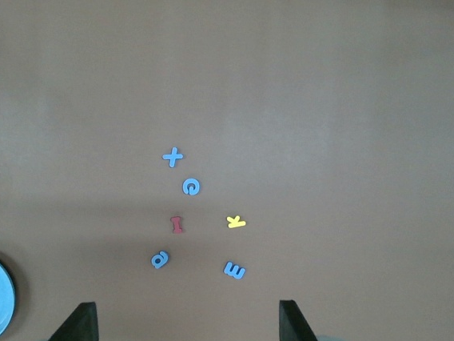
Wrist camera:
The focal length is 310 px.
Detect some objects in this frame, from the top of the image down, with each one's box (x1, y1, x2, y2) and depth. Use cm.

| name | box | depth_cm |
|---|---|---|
| blue plus sign | [162, 147, 183, 168] | 58.4 |
| blue plastic letter | [182, 179, 201, 195] | 58.8 |
| blue plastic letter | [151, 251, 169, 269] | 59.5 |
| blue plastic letter | [224, 262, 245, 279] | 59.4 |

